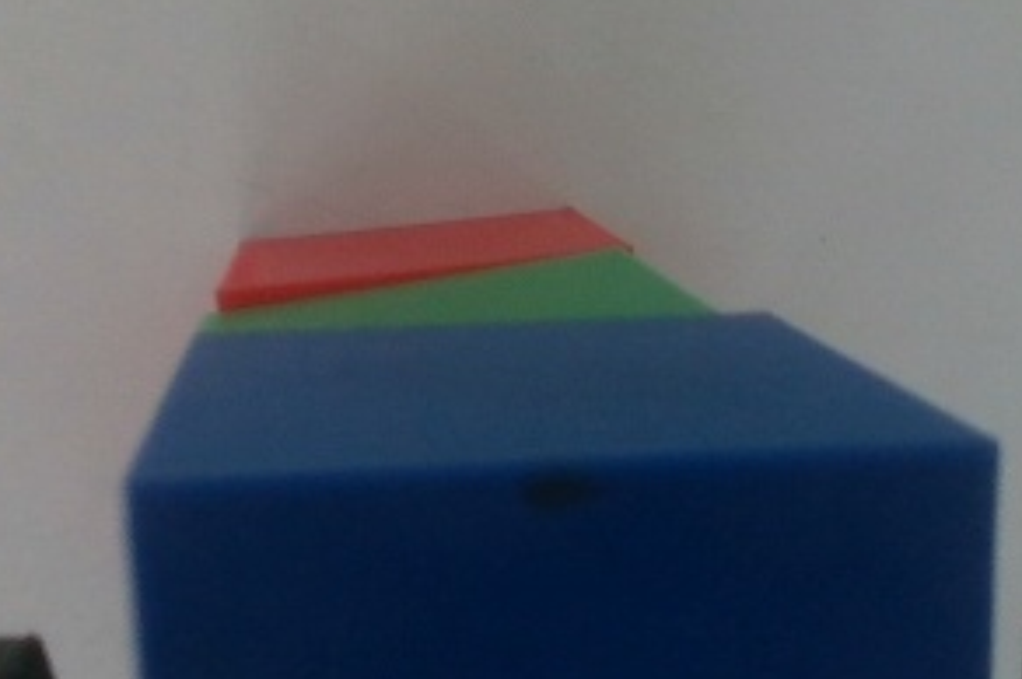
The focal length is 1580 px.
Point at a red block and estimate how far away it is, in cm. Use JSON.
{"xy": [288, 267], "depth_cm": 21.9}
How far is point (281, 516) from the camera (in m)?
0.117
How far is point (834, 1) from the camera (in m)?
0.231
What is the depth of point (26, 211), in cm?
22.0
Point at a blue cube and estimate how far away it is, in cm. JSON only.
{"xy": [561, 565], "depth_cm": 11.9}
